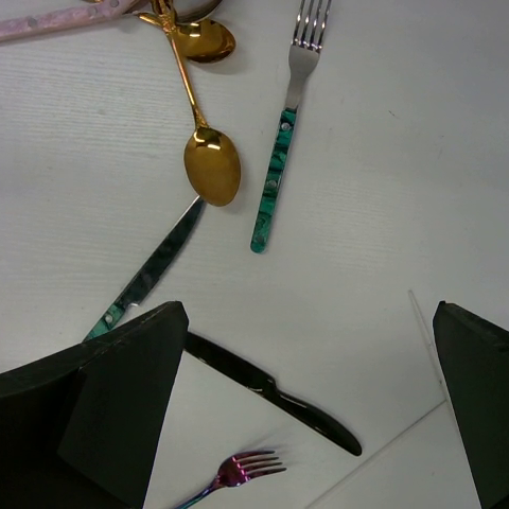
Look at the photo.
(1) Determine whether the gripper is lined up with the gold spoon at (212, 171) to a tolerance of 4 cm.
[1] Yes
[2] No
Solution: [2] No
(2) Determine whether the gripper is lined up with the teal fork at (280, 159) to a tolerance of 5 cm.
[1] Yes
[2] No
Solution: [2] No
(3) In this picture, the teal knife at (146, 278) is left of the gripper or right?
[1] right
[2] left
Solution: [2] left
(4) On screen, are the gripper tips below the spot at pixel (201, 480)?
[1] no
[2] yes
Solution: [1] no
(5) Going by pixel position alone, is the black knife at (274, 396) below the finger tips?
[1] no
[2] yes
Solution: [2] yes
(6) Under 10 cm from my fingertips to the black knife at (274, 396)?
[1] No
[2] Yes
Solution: [1] No
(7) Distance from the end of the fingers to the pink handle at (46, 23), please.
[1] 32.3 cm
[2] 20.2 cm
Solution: [1] 32.3 cm
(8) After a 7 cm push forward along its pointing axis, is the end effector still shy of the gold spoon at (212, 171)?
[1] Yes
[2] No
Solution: [1] Yes
